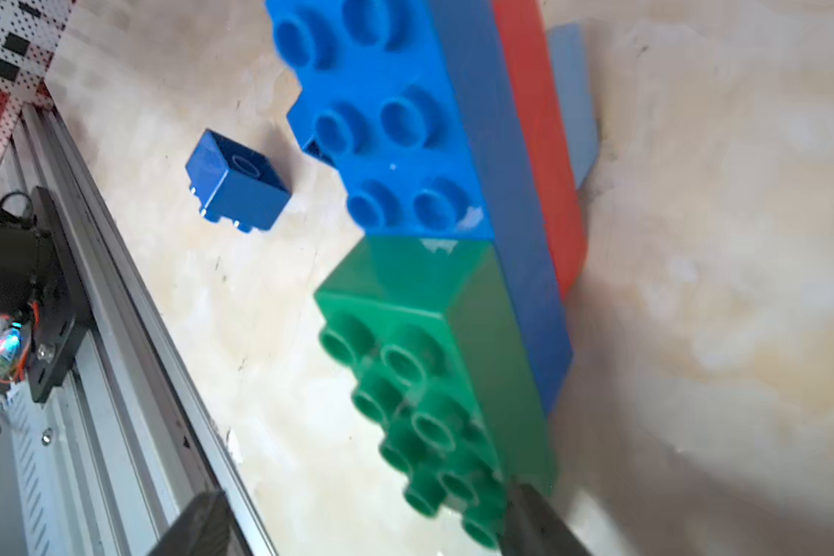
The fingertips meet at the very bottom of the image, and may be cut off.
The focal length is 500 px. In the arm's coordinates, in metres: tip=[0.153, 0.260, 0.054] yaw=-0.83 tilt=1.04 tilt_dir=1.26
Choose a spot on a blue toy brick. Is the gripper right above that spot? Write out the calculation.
Blue toy brick: pixel (238, 187)
Spot straight below the gripper: (410, 522)
Offset right in the image ≈ -0.081 m
Offset up in the image ≈ 0.105 m
Image right, in the arm's axes = (cos(yaw), sin(yaw)) = (cos(-0.83), sin(-0.83)) = (0.675, -0.738)
Image up, in the arm's axes = (-sin(yaw), cos(yaw)) = (0.738, 0.675)
Move = offset right · image right + offset up · image up = -0.081 · (0.675, -0.738) + 0.105 · (0.738, 0.675) = (0.023, 0.131) m
Goal = tip + move = (0.153, 0.260) + (0.023, 0.131) = (0.176, 0.391) m
Length of the move = √(0.023² + 0.131²) = 0.133 m
Lined up (within 0.02 m)? 0.133 ≥ 0.02, so no
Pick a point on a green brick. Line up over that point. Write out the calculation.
Green brick: pixel (415, 304)
Spot straight below the gripper: (410, 522)
Offset right in the image ≈ 0.024 m
Offset up in the image ≈ 0.034 m
Image right, in the arm's axes = (cos(yaw), sin(yaw)) = (cos(-0.83), sin(-0.83)) = (0.675, -0.738)
Image up, in the arm's axes = (-sin(yaw), cos(yaw)) = (0.738, 0.675)
Move = offset right · image right + offset up · image up = 0.024 · (0.675, -0.738) + 0.034 · (0.738, 0.675) = (0.041, 0.005) m
Goal = tip + move = (0.153, 0.260) + (0.041, 0.005) = (0.194, 0.265) m
Length of the move = √(0.041² + 0.005²) = 0.041 m
Lined up already (within 0.02 m)? 0.041 ≥ 0.02, so no
